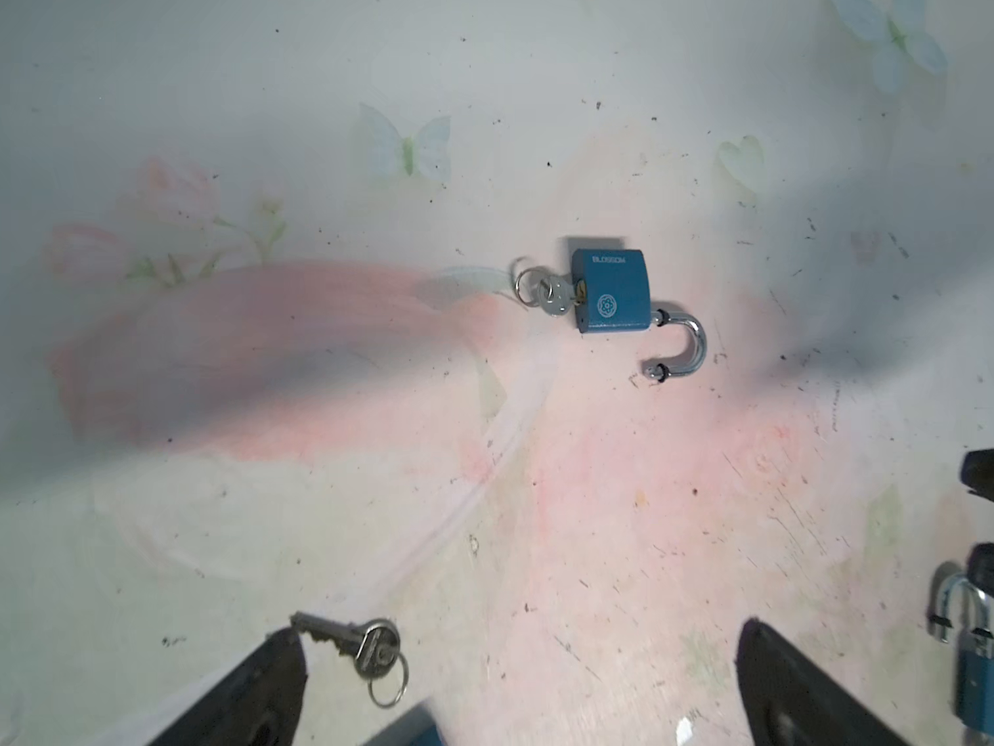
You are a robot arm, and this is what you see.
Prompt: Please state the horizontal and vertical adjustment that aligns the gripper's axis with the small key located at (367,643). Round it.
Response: Go 0.06 m to the left and 0.08 m down.

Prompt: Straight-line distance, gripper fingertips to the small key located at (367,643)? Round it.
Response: 0.11 m away.

